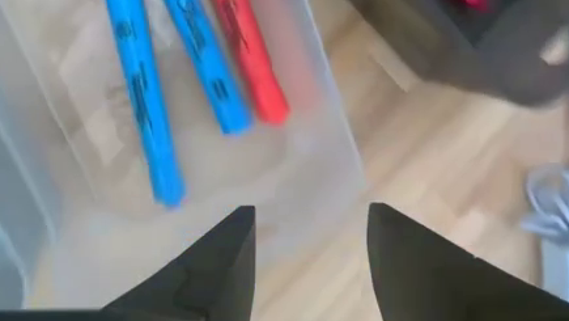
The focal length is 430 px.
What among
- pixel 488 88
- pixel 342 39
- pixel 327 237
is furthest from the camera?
pixel 327 237

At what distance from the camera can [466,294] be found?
6.4 cm

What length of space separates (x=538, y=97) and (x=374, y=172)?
10.4cm

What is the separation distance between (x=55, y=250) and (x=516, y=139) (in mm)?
309

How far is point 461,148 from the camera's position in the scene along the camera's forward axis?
0.292 meters

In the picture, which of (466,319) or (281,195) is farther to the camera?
(281,195)

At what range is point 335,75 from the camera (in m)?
0.259

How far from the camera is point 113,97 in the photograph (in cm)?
23.0

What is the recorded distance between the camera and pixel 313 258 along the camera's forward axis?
11.10 inches

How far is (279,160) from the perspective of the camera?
0.261 metres

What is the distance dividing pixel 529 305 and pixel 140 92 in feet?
0.639

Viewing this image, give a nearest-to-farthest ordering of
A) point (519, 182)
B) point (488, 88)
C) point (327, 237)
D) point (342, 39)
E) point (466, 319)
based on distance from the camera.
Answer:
1. point (466, 319)
2. point (488, 88)
3. point (342, 39)
4. point (327, 237)
5. point (519, 182)

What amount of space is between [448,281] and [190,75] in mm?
198

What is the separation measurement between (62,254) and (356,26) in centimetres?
22.0

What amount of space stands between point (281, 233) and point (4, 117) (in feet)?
0.560

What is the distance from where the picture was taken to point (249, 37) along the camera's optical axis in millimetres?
223

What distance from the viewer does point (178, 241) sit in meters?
0.257

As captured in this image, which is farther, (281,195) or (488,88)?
(281,195)

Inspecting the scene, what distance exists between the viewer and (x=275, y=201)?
266mm

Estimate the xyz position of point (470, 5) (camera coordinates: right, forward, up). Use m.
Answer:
(0.116, 0.263, 0.097)

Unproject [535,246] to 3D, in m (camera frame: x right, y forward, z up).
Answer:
(0.191, 0.326, -0.065)

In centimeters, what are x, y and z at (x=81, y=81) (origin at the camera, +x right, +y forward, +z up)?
(-11.0, 22.4, 4.2)
